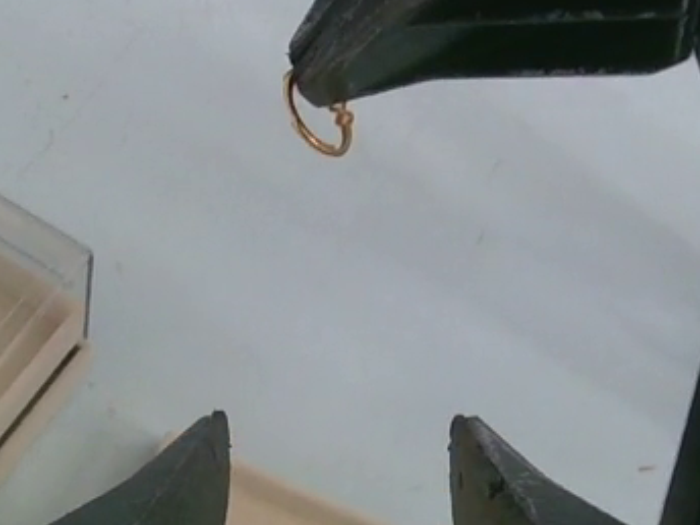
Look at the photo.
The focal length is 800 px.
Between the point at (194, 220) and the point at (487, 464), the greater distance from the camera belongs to the point at (194, 220).
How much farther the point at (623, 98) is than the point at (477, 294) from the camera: one hundred twenty-seven millimetres.
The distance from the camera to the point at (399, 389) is four hundred twenty-three millimetres.
